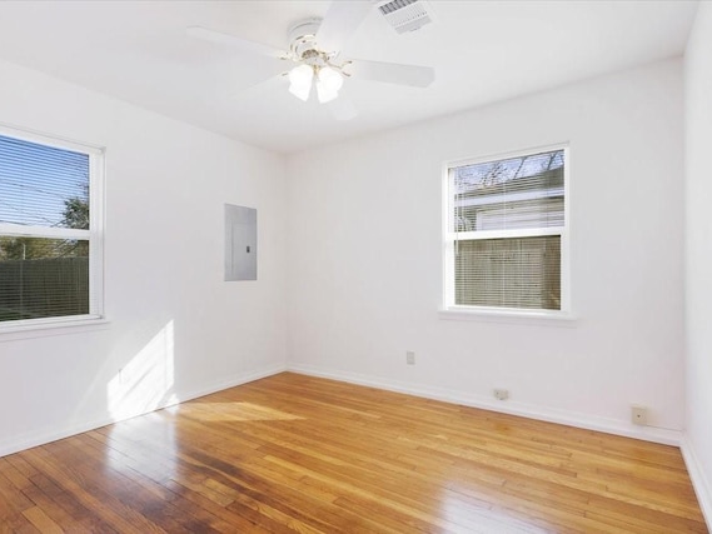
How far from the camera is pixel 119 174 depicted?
326 centimetres

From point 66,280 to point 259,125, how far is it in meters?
2.14

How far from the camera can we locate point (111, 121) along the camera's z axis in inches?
126

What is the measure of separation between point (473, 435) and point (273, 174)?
11.4 feet

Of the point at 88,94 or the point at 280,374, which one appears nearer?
the point at 88,94

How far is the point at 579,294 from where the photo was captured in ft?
10.2

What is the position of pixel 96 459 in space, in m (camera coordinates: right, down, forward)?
(-1.66, 1.24, 2.54)

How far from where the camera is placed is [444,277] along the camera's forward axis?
3.77 metres

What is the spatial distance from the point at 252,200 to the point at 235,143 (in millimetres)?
631

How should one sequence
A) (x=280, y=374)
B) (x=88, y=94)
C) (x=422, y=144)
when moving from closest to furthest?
(x=88, y=94) < (x=422, y=144) < (x=280, y=374)

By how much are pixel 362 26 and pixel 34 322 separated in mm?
2994

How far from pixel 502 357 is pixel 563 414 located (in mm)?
603

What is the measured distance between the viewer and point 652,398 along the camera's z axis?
2.85 m

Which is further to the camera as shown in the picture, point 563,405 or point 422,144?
point 422,144

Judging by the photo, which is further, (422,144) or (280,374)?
(280,374)

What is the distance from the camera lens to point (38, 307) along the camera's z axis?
288 cm

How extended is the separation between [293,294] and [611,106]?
11.7 ft

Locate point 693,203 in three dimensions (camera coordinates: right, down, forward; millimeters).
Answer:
(1981, -375, 2405)

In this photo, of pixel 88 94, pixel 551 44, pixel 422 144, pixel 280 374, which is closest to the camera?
pixel 551 44

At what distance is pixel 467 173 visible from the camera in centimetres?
373

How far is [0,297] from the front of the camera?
269 centimetres

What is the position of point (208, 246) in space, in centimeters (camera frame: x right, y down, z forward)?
(-148, -20, 400)

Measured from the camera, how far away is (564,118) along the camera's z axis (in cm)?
316
